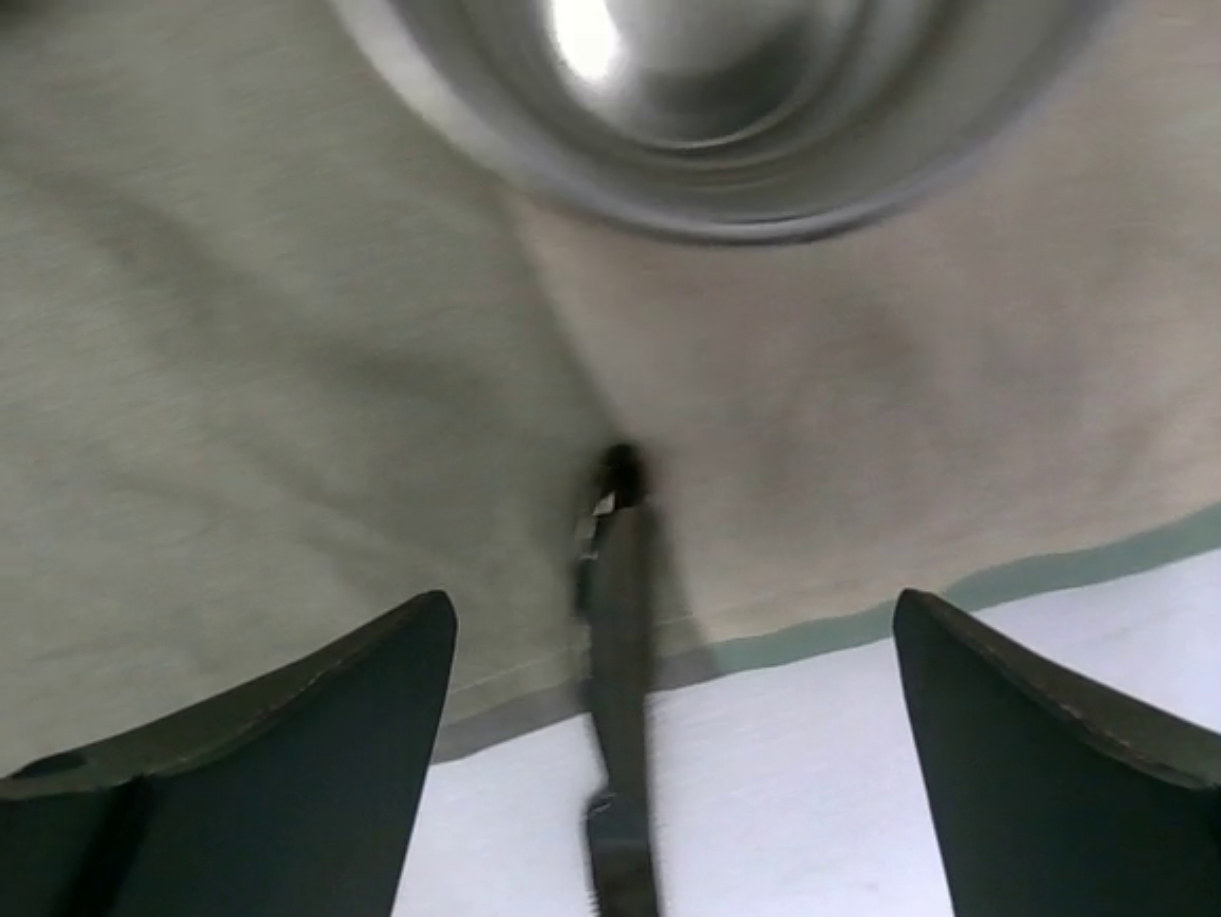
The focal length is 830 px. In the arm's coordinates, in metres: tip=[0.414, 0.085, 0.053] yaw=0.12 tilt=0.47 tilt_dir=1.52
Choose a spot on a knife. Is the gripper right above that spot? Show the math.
Knife: pixel (617, 537)
Spot straight below the gripper: (658, 533)
Gap right in the image ≈ -0.009 m
Gap up in the image ≈ 0.000 m
Image right, in the arm's axes = (cos(yaw), sin(yaw)) = (cos(0.12), sin(0.12)) = (0.993, 0.120)
Image up, in the arm's axes = (-sin(yaw), cos(yaw)) = (-0.120, 0.993)
Move = gap right × image right + gap up × image up = -0.009 × (0.993, 0.120) + 0.000 × (-0.120, 0.993) = (-0.009, -0.001) m
Target = tip + move = (0.414, 0.085) + (-0.009, -0.001) = (0.405, 0.084) m
Distance to move = √((-0.009)² + (-0.001)²) = 0.009 m
Lined up (within 0.02 m)? 0.009 < 0.02, so yes
